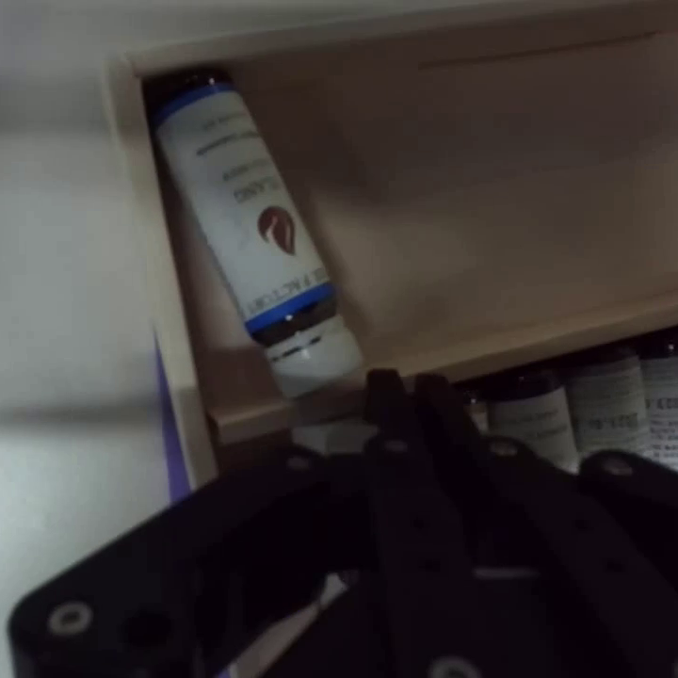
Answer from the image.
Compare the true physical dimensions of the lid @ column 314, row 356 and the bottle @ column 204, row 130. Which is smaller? The lid.
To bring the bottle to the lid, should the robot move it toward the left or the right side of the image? Right.
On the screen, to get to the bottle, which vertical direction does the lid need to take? Up.
